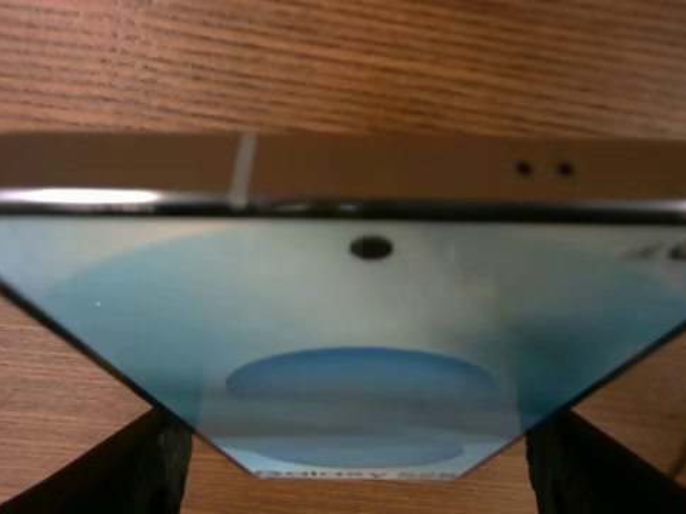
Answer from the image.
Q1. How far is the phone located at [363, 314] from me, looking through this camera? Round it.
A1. That's 5 centimetres.

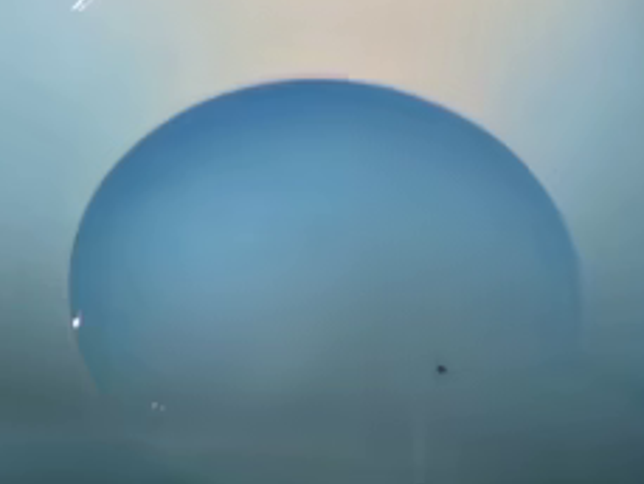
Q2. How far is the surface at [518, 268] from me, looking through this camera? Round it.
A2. That's 7 centimetres.

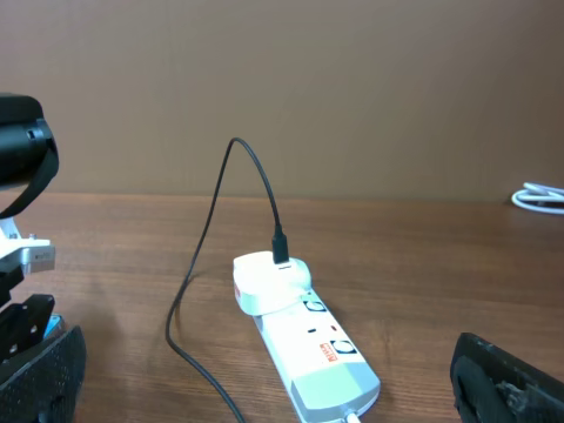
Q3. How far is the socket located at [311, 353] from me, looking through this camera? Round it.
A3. That's 31 centimetres.

